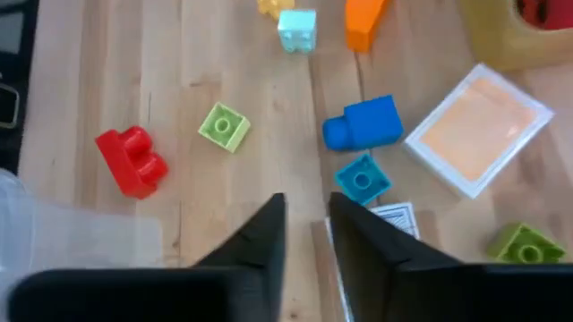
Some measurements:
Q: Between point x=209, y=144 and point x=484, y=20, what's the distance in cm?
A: Approximately 25.3 centimetres.
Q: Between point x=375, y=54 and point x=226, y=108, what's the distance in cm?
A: Approximately 14.5 centimetres.
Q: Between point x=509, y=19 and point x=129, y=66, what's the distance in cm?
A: Approximately 33.9 centimetres.
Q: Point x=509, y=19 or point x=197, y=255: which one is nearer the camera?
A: Point x=509, y=19 sits closer.
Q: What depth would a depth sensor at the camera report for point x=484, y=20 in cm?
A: It's about 22.6 centimetres away.
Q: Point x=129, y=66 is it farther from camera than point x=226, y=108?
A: Yep.
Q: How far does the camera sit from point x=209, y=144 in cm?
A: Close to 27.7 centimetres.
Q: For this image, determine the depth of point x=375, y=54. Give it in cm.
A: Roughly 26.9 centimetres.
